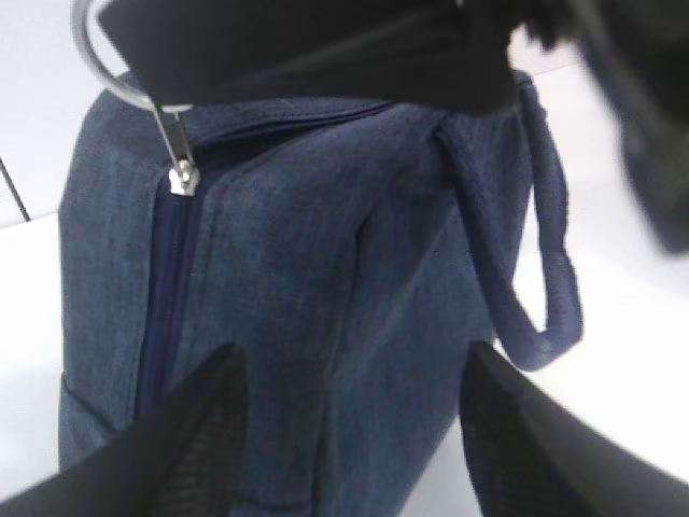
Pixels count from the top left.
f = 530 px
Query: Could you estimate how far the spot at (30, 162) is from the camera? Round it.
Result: 43 cm.
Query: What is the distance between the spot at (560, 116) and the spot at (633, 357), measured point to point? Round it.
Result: 34 cm.
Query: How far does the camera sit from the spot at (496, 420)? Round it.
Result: 11 cm.
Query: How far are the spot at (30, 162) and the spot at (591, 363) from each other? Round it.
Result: 45 cm.
